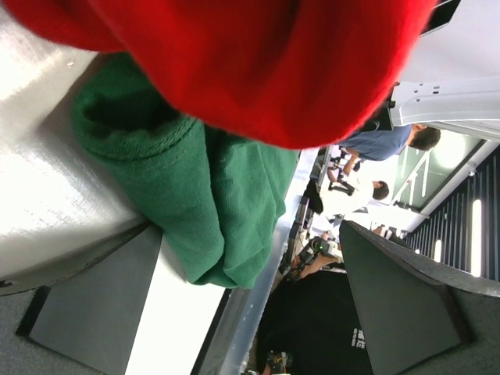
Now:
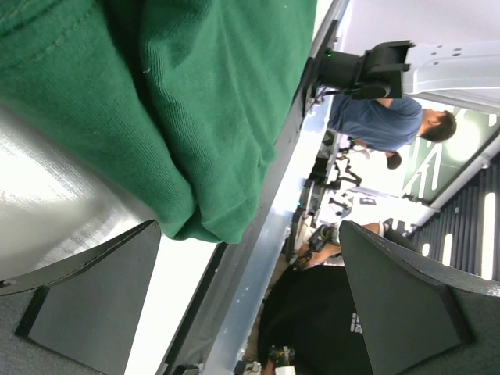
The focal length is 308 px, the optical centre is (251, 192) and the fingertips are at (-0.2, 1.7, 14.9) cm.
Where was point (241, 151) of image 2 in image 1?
[263, 208]
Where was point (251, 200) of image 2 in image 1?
[266, 249]
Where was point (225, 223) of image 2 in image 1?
[243, 270]
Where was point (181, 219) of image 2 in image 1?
[207, 267]
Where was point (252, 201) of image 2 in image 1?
[267, 250]
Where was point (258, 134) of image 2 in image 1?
[274, 193]
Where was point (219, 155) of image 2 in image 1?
[249, 214]
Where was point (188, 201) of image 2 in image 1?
[219, 251]
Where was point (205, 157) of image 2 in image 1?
[241, 216]
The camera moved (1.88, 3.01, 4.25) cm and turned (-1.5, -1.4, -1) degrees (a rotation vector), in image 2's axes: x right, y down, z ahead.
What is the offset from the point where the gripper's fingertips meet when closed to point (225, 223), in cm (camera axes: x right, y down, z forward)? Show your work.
Match in image 1: (243, 270)
Lens distortion: small
With the camera's turn undone = (243, 270) rotated by (1.5, 1.4, 1) degrees = (249, 261)
Parallax in y = 261 - 223 = 38 px
Pixels from centre = 261 - 192 = 69 px
Depth = (focal length * move down - pixels from centre * move ahead) / parallax = (308 * 3.01 - 69 * 4.25) / 38 = (927.08 - 293.25) / 38 = 633.83 / 38 = 16.7 cm
Right of the camera = (x - centre x) * depth / focal length = (225 - 251) * 16.7 / 308 = -1.4 cm
Down from the camera = (y - centre y) * depth / focal length = (223 - 192) * 16.7 / 308 = 1.7 cm
Offset = (right, down, depth) - fingertips = (-1.4, 1.7, 16.7) - (-0.2, 1.7, 14.9) = (-1.2, 0.0, 1.8) cm
Between the fingers? maybe
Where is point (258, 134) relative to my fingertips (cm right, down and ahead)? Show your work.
Match in image 1: (274, 193)
Lens distortion: small
With the camera's turn undone = (274, 193) rotated by (1.5, 1.4, 1) degrees = (282, 185)
Parallax in y = 185 - 134 = 51 px
Pixels from centre = 185 - 192 = -7 px
Depth = (focal length * move down - pixels from centre * move ahead) / parallax = (308 * 3.01 - (-7) * 4.25) / 51 = (927.08 - (-29.75)) / 51 = 956.83 / 51 = 18.8 cm
Right of the camera = (x - centre x) * depth / focal length = (258 - 251) * 18.8 / 308 = 0.4 cm
Down from the camera = (y - centre y) * depth / focal length = (134 - 192) * 18.8 / 308 = -3.5 cm
Offset = (right, down, depth) - fingertips = (0.4, -3.5, 18.8) - (-0.2, 1.7, 14.9) = (0.6, -5.2, 3.9) cm
Between the fingers? no
